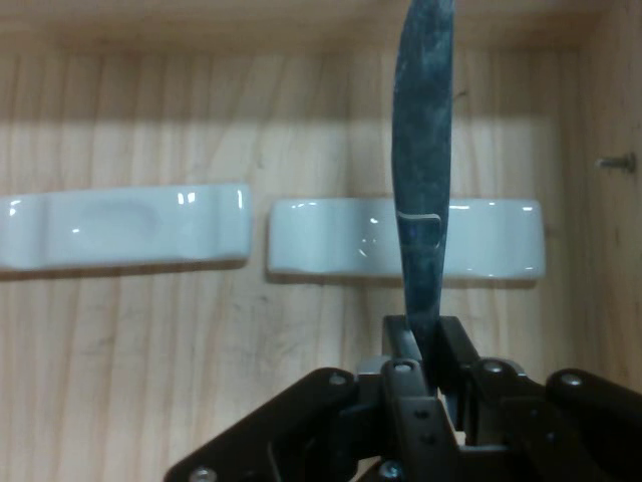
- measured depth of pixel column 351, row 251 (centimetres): 25.3
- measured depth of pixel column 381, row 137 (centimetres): 27.4
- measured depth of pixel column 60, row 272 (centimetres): 26.8
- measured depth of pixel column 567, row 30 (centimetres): 26.1
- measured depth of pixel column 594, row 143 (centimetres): 25.5
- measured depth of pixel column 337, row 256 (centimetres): 25.4
